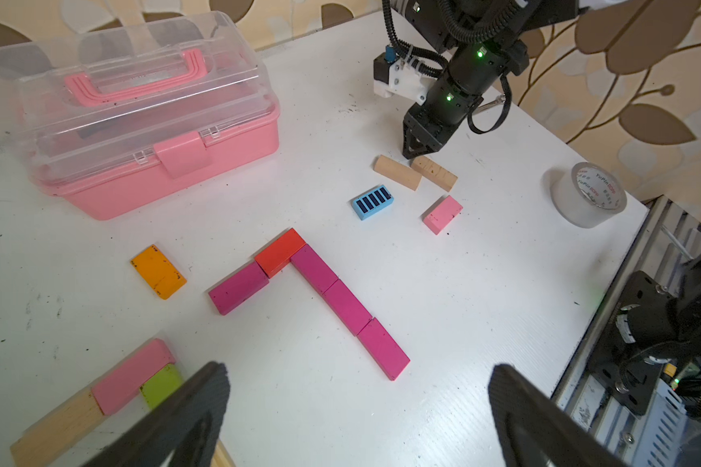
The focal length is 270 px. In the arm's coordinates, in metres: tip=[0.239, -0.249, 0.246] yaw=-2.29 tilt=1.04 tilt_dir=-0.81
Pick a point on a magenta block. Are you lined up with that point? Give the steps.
Magenta block: pixel (238, 288)
Going straight down, the gripper lands at: (325, 394)
Error right in the image ≈ -0.106 m
Error up in the image ≈ 0.097 m
Image right, in the arm's axes = (cos(yaw), sin(yaw)) = (cos(-2.29), sin(-2.29)) = (-0.659, -0.752)
Image up, in the arm's axes = (-sin(yaw), cos(yaw)) = (0.752, -0.659)
Move = error right × image right + error up × image up = -0.106 × (-0.659, -0.752) + 0.097 × (0.752, -0.659) = (0.143, 0.016) m
Goal = tip + move = (0.239, -0.249) + (0.143, 0.016) = (0.382, -0.233) m
Length of the move = √(0.143² + 0.016²) = 0.144 m
Lined up (within 0.02 m)? 0.144 ≥ 0.02, so no
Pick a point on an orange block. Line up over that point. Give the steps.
Orange block: pixel (158, 271)
Going straight down, the gripper lands at: (325, 394)
Error right in the image ≈ -0.195 m
Error up in the image ≈ 0.109 m
Image right, in the arm's axes = (cos(yaw), sin(yaw)) = (cos(-2.29), sin(-2.29)) = (-0.659, -0.752)
Image up, in the arm's axes = (-sin(yaw), cos(yaw)) = (0.752, -0.659)
Move = error right × image right + error up × image up = -0.195 × (-0.659, -0.752) + 0.109 × (0.752, -0.659) = (0.210, 0.075) m
Goal = tip + move = (0.239, -0.249) + (0.210, 0.075) = (0.449, -0.174) m
Length of the move = √(0.210² + 0.075²) = 0.223 m
Already lined up (within 0.02 m)? 0.223 ≥ 0.02, so no
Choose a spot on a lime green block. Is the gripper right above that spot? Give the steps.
Lime green block: pixel (161, 384)
Going straight down, the gripper lands at: (325, 394)
Error right in the image ≈ -0.158 m
Error up in the image ≈ 0.007 m
Image right, in the arm's axes = (cos(yaw), sin(yaw)) = (cos(-2.29), sin(-2.29)) = (-0.659, -0.752)
Image up, in the arm's axes = (-sin(yaw), cos(yaw)) = (0.752, -0.659)
Move = error right × image right + error up × image up = -0.158 × (-0.659, -0.752) + 0.007 × (0.752, -0.659) = (0.109, 0.114) m
Goal = tip + move = (0.239, -0.249) + (0.109, 0.114) = (0.348, -0.135) m
Length of the move = √(0.109² + 0.114²) = 0.158 m
Lined up (within 0.02 m)? 0.158 ≥ 0.02, so no
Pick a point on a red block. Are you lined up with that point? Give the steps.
Red block: pixel (280, 253)
Going straight down, the gripper lands at: (325, 394)
Error right in the image ≈ -0.066 m
Error up in the image ≈ 0.140 m
Image right, in the arm's axes = (cos(yaw), sin(yaw)) = (cos(-2.29), sin(-2.29)) = (-0.659, -0.752)
Image up, in the arm's axes = (-sin(yaw), cos(yaw)) = (0.752, -0.659)
Move = error right × image right + error up × image up = -0.066 × (-0.659, -0.752) + 0.140 × (0.752, -0.659) = (0.149, -0.043) m
Goal = tip + move = (0.239, -0.249) + (0.149, -0.043) = (0.388, -0.292) m
Length of the move = √(0.149² + (-0.043)²) = 0.155 m
Lined up (within 0.02 m)? 0.155 ≥ 0.02, so no
